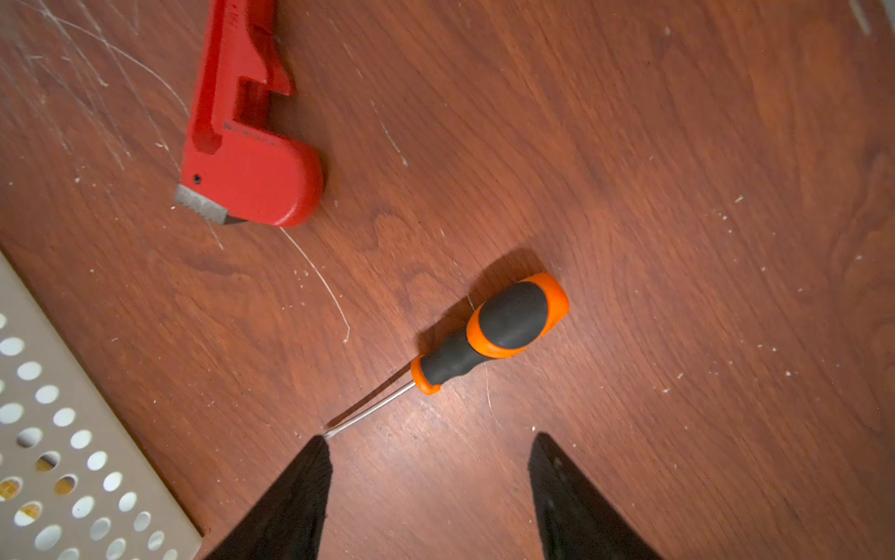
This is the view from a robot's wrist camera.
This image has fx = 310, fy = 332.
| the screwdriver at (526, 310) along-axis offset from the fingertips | 4.9 cm. |
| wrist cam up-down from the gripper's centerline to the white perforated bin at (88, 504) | 9.6 cm down. |
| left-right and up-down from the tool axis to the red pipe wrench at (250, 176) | 7.5 cm left, 6.2 cm up. |
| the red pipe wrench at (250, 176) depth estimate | 13.3 cm. |
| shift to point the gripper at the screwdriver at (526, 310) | 4.2 cm right, 1.5 cm up. |
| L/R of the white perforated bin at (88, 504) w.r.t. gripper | Left. |
